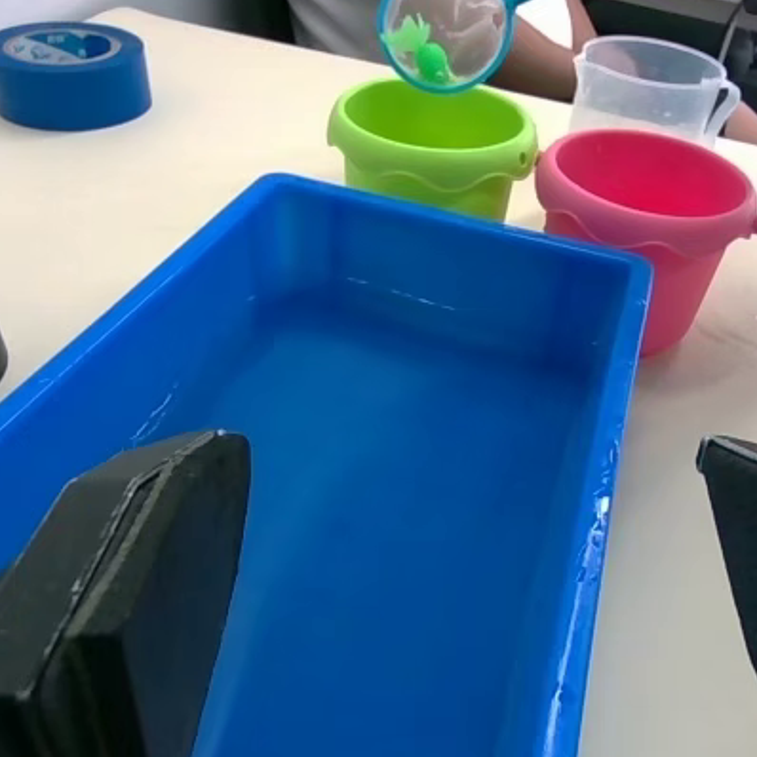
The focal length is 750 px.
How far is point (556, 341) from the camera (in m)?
0.359
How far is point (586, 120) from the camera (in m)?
0.494
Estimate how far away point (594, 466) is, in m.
0.230
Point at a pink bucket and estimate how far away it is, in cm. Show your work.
Location: (657, 196)
Edge pixels: (591, 132), (708, 284)
Apparent span = sqrt((708 - 591)**2 + (284 - 132)**2) = 192 px
Physical span ~ 10.6 cm
Depth = focal length * physical span / apparent span = 750 * 10.6 / 192 = 41.4 cm
